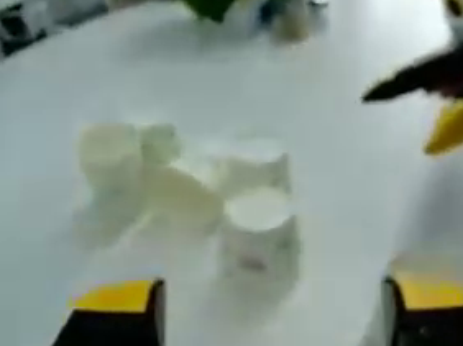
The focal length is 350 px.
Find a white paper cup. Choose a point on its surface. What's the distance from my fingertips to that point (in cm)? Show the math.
Where the fingertips would meet: pixel (259, 267), depth ≈ 12.4 cm
White paper cup: pixel (260, 230), depth ≈ 23.5 cm
Ahead = object depth - fingertip depth = 23.5 - 12.4 = 11.1 cm
Right of the fingertips ≈ -0.1 cm
Down from the fingertips ≈ 1.7 cm
Distance = √(ahead² + right² + down²) = √(11.1² + (-0.1)² + 1.7²) = 11.2 cm
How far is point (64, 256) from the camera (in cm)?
29.4
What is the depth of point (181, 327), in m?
0.245
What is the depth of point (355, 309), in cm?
25.9
